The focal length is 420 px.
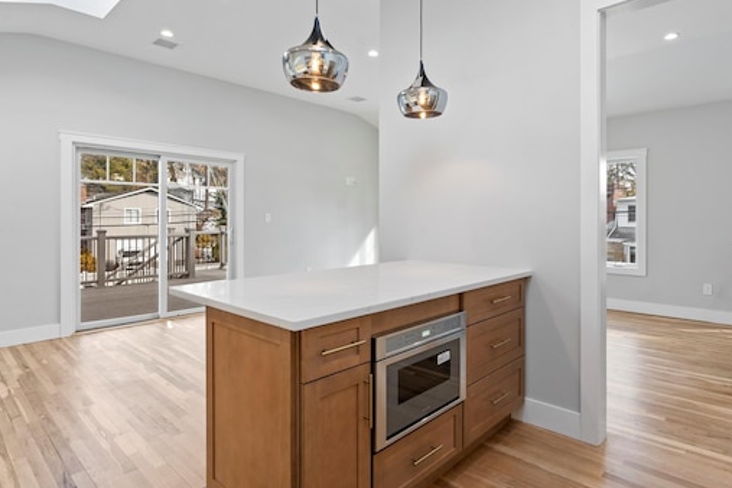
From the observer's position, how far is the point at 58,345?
4274 millimetres

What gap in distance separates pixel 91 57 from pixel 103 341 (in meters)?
2.94

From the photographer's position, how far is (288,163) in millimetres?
6257

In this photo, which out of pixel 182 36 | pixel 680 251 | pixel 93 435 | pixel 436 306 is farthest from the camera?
pixel 680 251

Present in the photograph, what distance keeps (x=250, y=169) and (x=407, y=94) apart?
13.3ft

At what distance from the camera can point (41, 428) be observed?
265 cm

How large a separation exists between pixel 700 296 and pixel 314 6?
545cm

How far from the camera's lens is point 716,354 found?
361cm

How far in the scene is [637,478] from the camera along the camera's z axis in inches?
75.5

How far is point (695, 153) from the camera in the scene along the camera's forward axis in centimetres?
490

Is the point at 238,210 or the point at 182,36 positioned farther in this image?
the point at 238,210

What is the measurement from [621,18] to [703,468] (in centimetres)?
292

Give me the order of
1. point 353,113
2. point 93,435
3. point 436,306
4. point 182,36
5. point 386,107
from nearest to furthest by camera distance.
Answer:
point 436,306 < point 93,435 < point 386,107 < point 182,36 < point 353,113

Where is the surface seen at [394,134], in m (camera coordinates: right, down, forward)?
(0.23, -0.83, 3.15)

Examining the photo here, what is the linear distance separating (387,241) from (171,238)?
3.28 metres

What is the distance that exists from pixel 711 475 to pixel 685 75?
384cm

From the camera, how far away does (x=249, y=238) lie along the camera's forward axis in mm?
5844

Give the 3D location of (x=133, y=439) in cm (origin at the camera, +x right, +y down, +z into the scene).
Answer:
(-127, 107, 248)

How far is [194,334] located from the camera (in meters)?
4.59

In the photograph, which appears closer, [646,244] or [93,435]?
[93,435]

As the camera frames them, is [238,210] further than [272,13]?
Yes

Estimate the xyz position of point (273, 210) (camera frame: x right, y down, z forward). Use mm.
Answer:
(-1302, -499, 6108)

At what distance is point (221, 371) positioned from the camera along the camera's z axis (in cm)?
167
